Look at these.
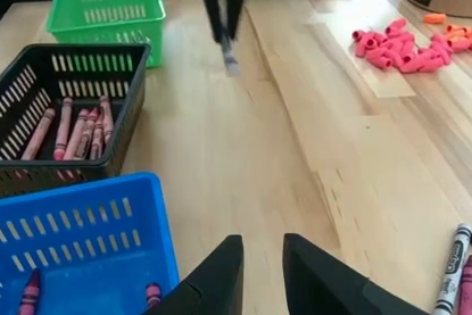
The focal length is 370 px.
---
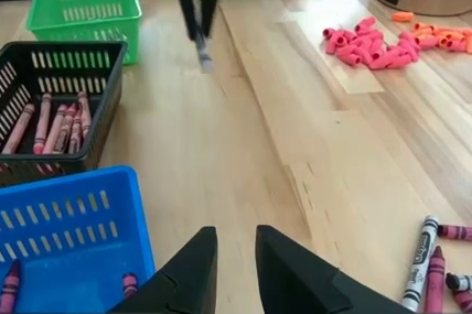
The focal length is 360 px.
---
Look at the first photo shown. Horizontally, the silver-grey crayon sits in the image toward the right.
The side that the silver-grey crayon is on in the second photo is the right.
